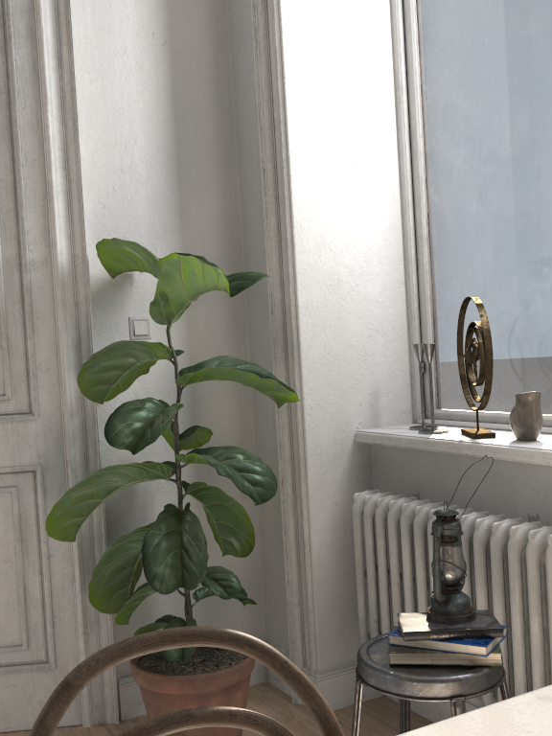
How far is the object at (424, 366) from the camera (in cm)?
287.5
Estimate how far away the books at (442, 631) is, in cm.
196.3
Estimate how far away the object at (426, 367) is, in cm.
274.4
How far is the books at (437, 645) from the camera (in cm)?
196.5
